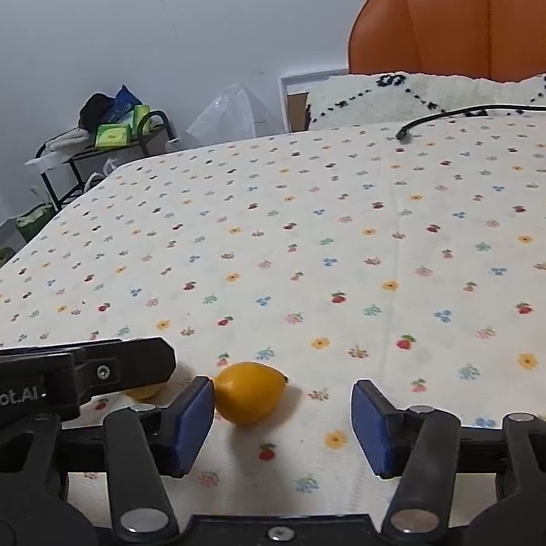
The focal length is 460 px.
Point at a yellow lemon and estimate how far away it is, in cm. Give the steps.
Location: (248, 389)
Edges: (215, 378), (275, 405)
Apparent size = sqrt((275 - 215)**2 + (405 - 378)**2) = 66 px
Actual size ~ 2.5 cm
Depth = focal length * actual size / apparent size = 460 * 2.5 / 66 = 17.4 cm
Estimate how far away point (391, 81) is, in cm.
68.4
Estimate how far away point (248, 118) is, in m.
1.45
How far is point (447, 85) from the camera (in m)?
0.65
